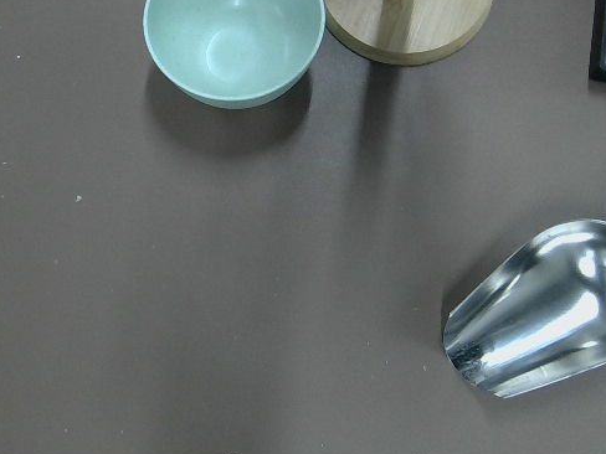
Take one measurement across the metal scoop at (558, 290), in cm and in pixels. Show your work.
Actual size ~ 9.6 cm
Edge pixels: (538, 235), (587, 369)
Size in the image = sqrt((587 - 538)**2 + (369 - 235)**2) = 143 px
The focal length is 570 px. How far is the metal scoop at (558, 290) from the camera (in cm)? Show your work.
Depth = focal length * actual size / size in the image = 570 * 9.6 / 143 = 38.3 cm
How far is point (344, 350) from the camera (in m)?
0.425
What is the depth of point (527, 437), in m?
0.408
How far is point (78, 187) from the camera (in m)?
0.459
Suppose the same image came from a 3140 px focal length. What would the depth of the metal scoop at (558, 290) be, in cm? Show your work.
Depth = focal length * actual size / size in the image = 3140 * 9.6 / 143 = 210.8 cm
